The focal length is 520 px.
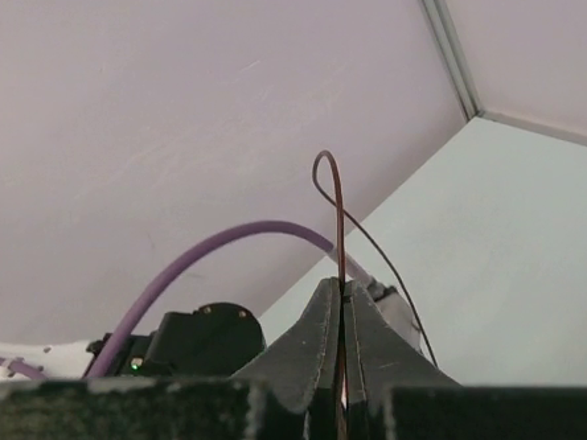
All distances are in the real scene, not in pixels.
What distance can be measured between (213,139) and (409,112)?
375 millimetres

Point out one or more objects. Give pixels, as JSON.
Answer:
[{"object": "cable", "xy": [340, 209]}]

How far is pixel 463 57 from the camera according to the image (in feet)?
3.012

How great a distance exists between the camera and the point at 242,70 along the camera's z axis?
0.787m

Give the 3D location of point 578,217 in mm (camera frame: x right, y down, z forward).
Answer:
(401, -4, 690)

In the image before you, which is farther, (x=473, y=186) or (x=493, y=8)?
(x=473, y=186)

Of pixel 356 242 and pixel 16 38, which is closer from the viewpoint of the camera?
pixel 16 38

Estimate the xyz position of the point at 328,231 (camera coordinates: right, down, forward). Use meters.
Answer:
(0.067, 0.022, 0.967)

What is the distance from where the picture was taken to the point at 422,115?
0.968 m

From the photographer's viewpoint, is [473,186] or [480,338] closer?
[480,338]

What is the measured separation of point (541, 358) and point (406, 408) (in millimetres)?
637

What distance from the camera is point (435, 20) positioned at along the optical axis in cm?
88.5

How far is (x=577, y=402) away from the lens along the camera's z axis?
31 mm

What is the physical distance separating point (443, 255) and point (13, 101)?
0.616 meters

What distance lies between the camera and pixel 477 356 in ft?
2.064

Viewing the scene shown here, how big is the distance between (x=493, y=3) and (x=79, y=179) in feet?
2.164

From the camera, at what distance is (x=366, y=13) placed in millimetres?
842

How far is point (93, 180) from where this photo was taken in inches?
29.57
